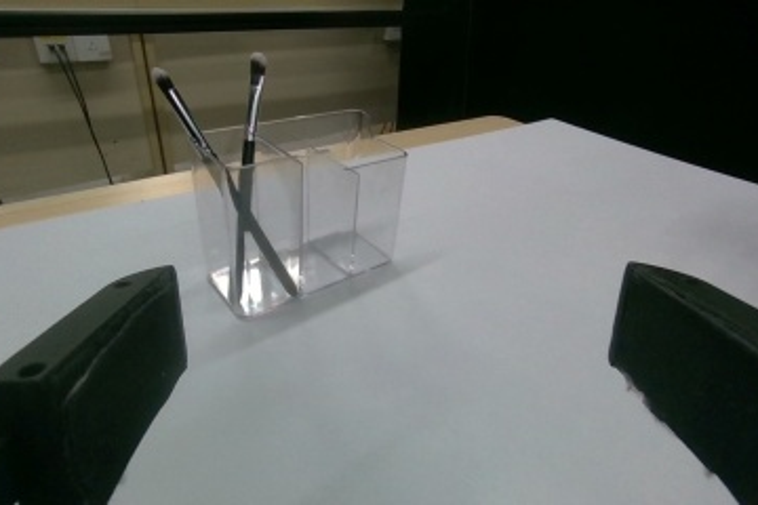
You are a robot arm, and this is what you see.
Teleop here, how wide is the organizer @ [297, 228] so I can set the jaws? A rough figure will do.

5 in

